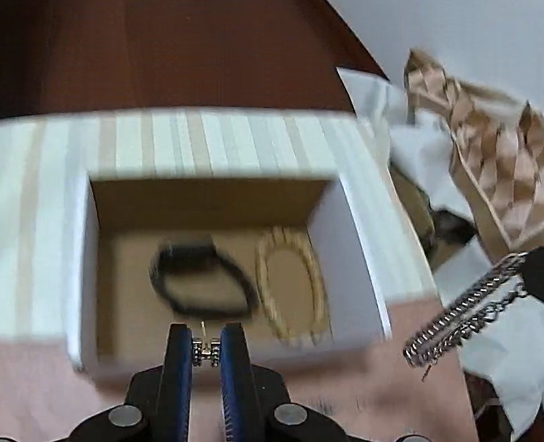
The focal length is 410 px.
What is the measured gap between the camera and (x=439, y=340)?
0.160 m

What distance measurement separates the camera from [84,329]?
200 mm

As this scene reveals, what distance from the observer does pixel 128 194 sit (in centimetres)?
26.1

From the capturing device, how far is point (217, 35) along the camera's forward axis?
1.218 meters

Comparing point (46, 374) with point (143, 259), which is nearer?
point (46, 374)

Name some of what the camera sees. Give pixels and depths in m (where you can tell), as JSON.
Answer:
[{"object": "open box", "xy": [355, 245], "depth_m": 0.272}, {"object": "thick chain", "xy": [464, 319]}]

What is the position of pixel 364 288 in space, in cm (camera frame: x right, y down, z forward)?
(6.1, 4.3, 26.0)

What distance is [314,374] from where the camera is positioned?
281mm

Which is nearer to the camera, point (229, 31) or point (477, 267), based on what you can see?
point (477, 267)

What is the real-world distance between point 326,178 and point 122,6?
128.1cm

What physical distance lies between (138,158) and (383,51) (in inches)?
41.91

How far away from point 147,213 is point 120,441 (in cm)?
23.1

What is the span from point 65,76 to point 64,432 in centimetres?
102.1

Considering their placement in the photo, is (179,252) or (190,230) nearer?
(179,252)

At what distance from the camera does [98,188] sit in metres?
0.249

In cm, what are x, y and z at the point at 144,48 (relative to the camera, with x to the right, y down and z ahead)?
(-36.3, -51.9, 110.4)

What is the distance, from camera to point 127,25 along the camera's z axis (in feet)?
3.770

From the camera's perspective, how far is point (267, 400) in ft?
0.287
